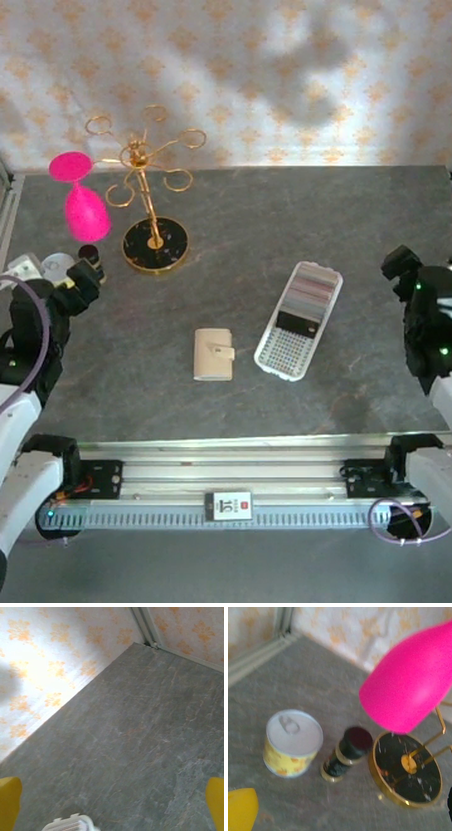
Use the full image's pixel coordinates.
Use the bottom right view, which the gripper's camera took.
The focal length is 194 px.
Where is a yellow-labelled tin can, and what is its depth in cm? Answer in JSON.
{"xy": [293, 742], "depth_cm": 25.0}
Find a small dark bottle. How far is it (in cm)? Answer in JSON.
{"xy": [344, 754], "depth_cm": 24.6}
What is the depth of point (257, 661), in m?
0.40
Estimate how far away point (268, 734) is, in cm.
24.4
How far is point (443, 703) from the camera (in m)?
0.54
